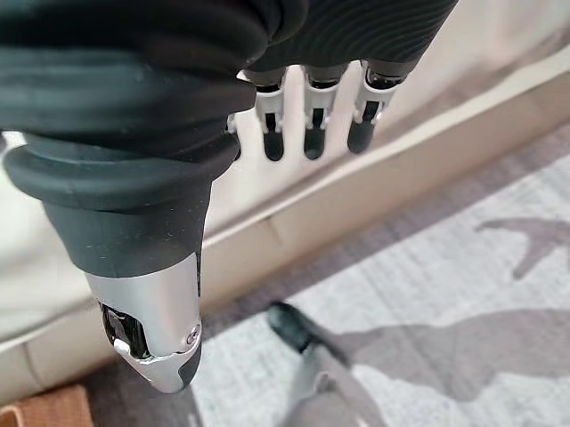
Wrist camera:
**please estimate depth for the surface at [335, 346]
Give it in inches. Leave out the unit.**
23.0

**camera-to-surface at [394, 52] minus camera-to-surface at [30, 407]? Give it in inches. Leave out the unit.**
-11.8

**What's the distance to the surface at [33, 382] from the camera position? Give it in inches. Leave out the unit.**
16.4

